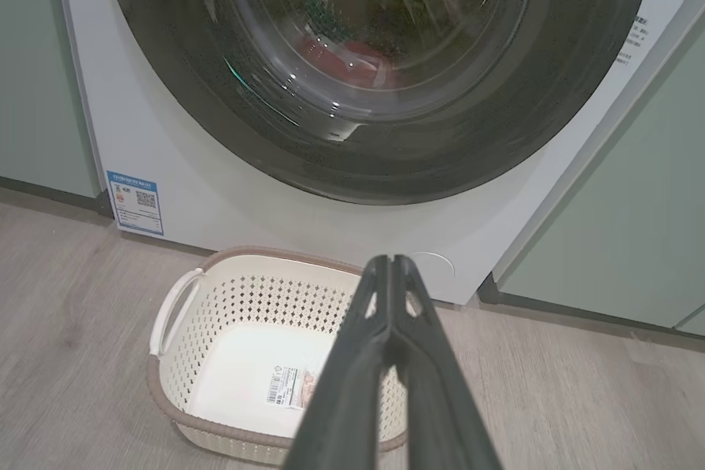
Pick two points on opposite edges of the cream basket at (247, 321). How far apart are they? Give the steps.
Actual size ≈ 23.3 cm
Edges: (197, 444), (277, 251)
Size in the image = √((277 − 197)² + (444 − 251)²) = 209 px
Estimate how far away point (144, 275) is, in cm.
60.6
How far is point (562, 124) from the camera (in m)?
0.422
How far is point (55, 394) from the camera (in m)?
0.455
